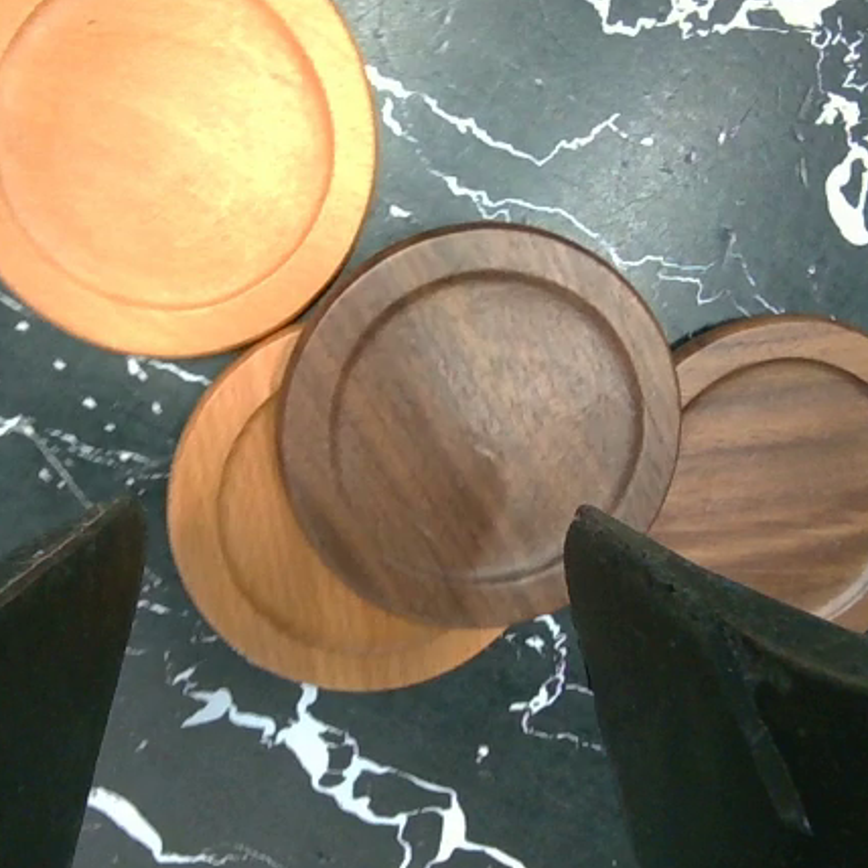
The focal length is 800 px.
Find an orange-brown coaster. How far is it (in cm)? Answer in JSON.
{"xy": [236, 583], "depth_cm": 18.1}
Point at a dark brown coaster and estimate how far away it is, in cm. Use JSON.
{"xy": [477, 422], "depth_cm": 17.2}
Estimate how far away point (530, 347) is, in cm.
17.0
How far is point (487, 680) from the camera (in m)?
0.20
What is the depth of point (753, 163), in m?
0.18
